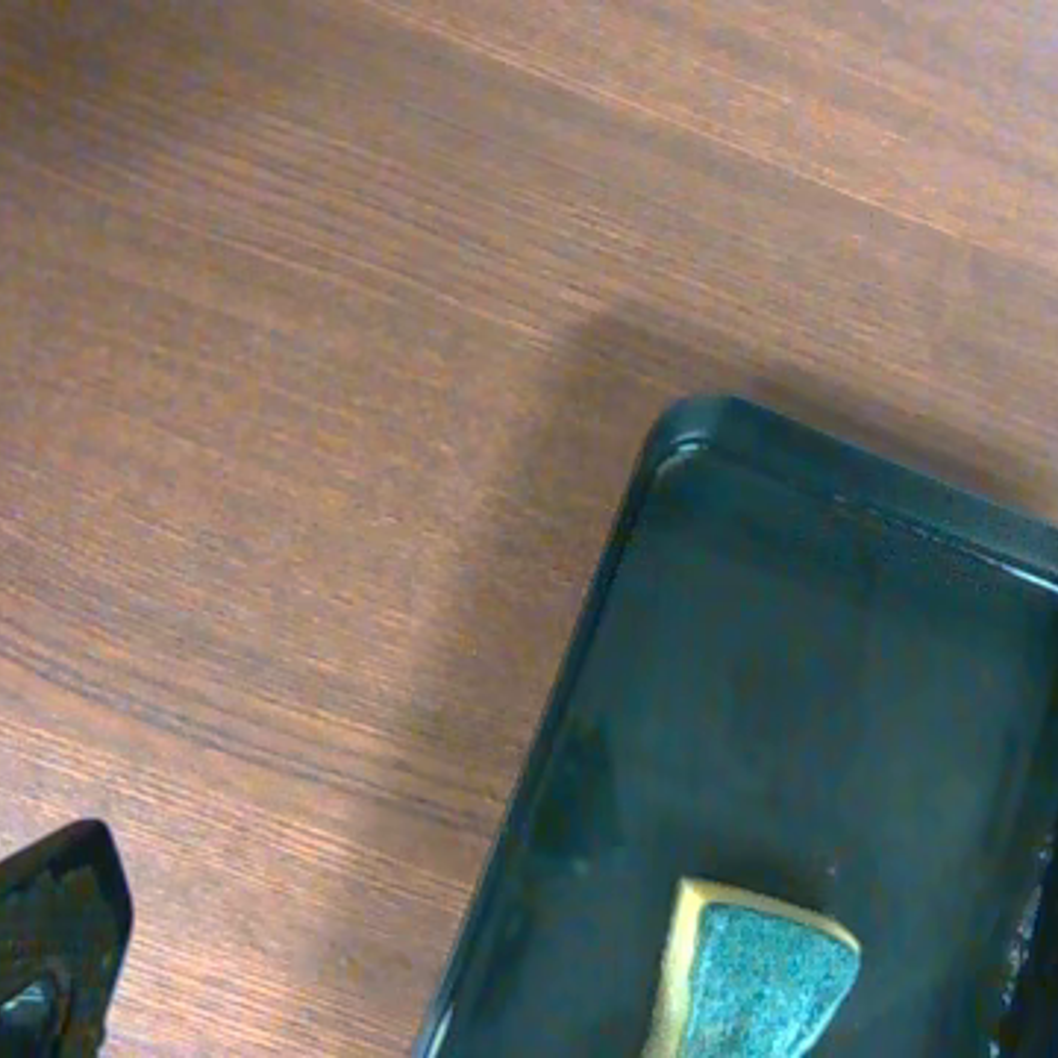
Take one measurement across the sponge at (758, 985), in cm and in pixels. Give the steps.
True size ≈ 5.4 cm
Edge pixels: (661, 966), (840, 1001)
Size in pixels = √((840 - 661)² + (1001 - 966)²) = 182 px
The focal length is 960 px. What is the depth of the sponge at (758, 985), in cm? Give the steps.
Distance from the camera = focal length × true size / size in pixels = 960 × 5.4 / 182 = 28.5 cm
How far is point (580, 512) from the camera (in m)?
0.335
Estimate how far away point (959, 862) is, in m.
0.322
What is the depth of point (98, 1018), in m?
0.091
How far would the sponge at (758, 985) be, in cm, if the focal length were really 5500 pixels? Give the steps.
Distance from the camera = focal length × true size / size in pixels = 5500 × 5.4 / 182 = 163.2 cm
